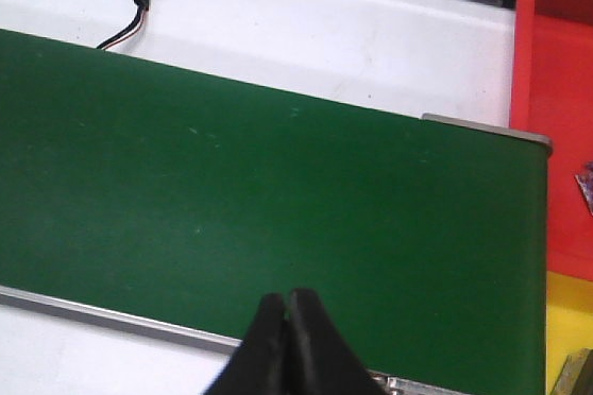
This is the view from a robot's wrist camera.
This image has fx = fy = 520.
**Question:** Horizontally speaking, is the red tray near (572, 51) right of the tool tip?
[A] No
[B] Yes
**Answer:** B

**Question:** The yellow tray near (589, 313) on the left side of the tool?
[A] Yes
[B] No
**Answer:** B

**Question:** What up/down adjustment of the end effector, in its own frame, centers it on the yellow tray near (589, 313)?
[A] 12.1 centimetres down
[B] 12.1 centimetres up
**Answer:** A

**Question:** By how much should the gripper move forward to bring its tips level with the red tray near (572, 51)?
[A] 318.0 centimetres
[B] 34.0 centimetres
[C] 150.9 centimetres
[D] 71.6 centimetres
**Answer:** B

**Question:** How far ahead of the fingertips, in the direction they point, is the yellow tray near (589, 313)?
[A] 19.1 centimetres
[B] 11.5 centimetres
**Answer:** A

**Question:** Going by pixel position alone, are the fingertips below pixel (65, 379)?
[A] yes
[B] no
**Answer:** B

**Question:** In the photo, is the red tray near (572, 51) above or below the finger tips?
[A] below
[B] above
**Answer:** B

